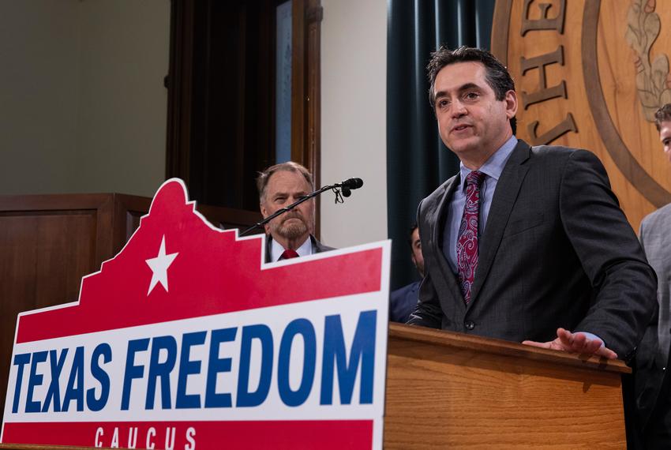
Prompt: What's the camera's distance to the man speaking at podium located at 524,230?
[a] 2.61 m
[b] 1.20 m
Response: a

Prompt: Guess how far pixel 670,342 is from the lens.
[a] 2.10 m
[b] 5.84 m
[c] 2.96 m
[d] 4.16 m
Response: c

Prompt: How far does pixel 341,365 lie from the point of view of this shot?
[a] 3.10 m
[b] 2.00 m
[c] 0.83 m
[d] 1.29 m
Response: b

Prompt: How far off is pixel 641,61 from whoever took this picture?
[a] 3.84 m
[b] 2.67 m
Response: a

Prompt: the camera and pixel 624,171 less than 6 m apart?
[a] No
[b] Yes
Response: b

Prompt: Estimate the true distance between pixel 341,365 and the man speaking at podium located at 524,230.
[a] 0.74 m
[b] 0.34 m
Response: a

